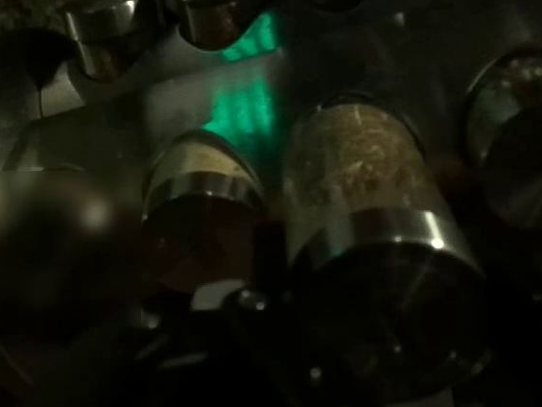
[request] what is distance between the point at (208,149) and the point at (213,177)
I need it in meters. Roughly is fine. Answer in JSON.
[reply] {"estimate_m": 0.02}
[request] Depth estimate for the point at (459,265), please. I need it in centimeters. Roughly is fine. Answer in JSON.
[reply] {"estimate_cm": 14}
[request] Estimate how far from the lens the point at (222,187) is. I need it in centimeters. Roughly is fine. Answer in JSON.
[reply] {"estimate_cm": 22}
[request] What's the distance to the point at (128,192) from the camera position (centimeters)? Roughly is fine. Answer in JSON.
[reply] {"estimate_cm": 25}
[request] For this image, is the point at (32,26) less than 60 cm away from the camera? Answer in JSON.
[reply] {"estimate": true}
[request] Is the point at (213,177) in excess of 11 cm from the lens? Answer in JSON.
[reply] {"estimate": true}
